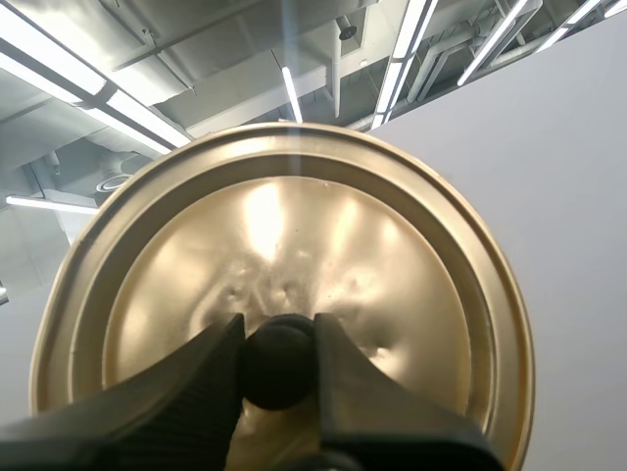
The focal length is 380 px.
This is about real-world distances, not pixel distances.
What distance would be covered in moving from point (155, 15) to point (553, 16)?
11.542ft

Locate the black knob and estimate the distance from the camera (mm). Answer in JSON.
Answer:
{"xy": [279, 366], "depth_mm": 118}

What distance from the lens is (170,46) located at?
2168 millimetres

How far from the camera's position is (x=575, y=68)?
39.1 cm

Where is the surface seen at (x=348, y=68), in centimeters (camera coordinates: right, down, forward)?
(24.1, -144.2, 329.5)

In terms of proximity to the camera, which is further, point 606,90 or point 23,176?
point 23,176

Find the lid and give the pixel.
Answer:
[295,226]

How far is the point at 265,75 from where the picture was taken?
291.0 cm

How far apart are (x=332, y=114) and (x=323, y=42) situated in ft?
3.67

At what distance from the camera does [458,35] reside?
11.105ft

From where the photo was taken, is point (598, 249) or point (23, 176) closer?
point (598, 249)

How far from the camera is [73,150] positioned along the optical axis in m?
3.01

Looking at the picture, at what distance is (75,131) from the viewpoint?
245.8cm

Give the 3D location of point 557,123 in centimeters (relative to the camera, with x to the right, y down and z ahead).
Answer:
(24.2, -11.4, 38.5)

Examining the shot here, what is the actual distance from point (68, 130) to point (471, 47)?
3418mm

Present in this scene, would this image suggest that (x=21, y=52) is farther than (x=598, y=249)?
Yes

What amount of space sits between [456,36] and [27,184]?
370.9 cm

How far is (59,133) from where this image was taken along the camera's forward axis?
7.915 ft

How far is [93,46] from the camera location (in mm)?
1999
